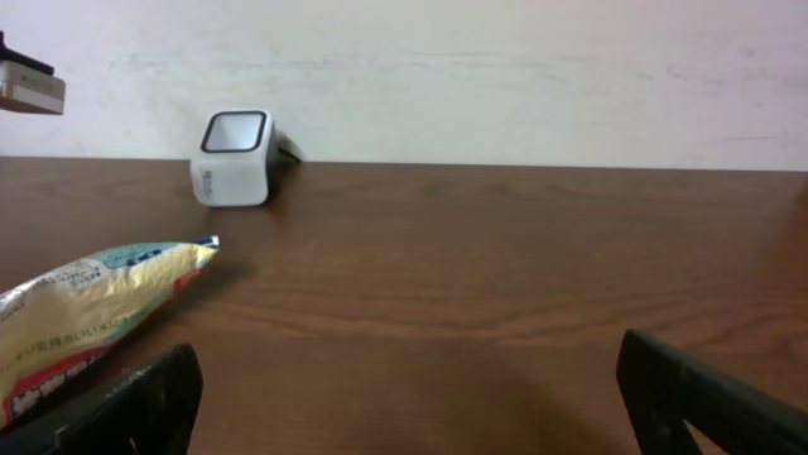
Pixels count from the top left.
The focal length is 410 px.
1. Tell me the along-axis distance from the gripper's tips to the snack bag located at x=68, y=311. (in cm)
Looks like 13.0 centimeters.
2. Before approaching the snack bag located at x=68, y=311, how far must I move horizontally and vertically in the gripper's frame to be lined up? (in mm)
The gripper should go 203 millimeters left and 79 millimeters down.
